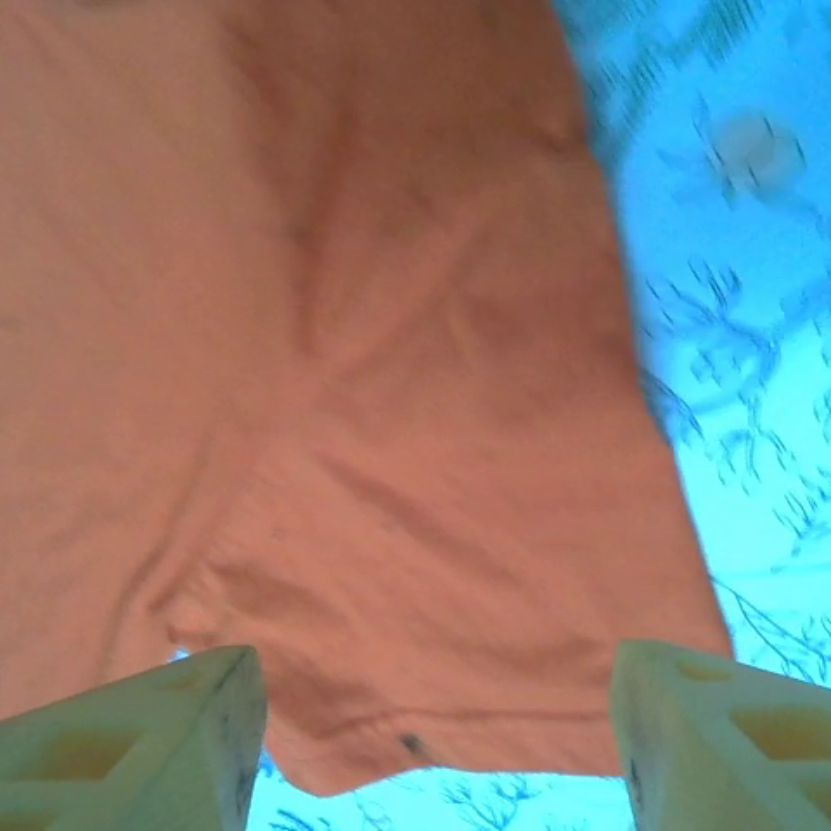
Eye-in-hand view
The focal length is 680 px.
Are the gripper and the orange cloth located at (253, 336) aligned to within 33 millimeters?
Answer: No
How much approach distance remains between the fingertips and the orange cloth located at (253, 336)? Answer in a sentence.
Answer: For the fingertips to be even with the orange cloth located at (253, 336), the arm must advance 11.6 centimeters.
